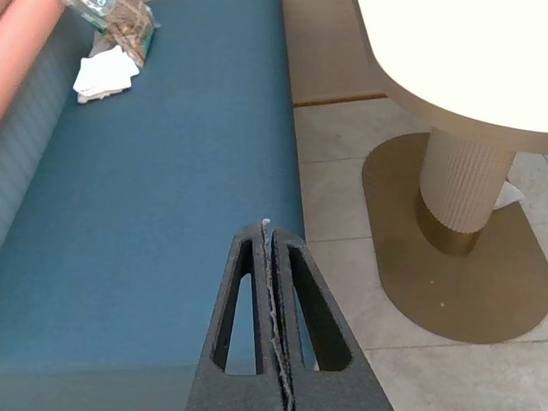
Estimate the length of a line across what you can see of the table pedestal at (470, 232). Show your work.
Physical size ≈ 39.8 cm
Opposite edges: (378, 261), (524, 216)
Size in pixels = √((524 - 378)² + (261 - 216)²) = 153 px
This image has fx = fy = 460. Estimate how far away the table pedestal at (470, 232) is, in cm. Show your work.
Depth = focal length × physical size / size in pixels = 460 × 39.8 / 153 = 119.7 cm
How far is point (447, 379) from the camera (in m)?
0.961
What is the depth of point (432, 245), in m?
1.149
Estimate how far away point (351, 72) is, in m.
1.524
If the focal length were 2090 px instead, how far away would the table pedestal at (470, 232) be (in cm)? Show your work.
Depth = focal length × physical size / size in pixels = 2090 × 39.8 / 153 = 543.7 cm
